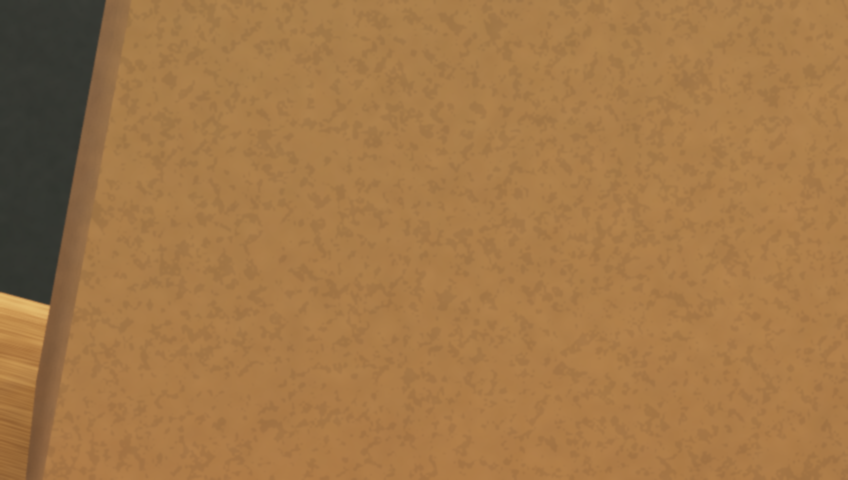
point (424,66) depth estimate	58 cm.
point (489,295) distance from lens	59 cm.
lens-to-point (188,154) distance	57 cm.
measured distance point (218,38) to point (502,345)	10 cm.
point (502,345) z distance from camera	59 cm.
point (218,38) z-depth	57 cm.
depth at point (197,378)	58 cm.
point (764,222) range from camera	59 cm.
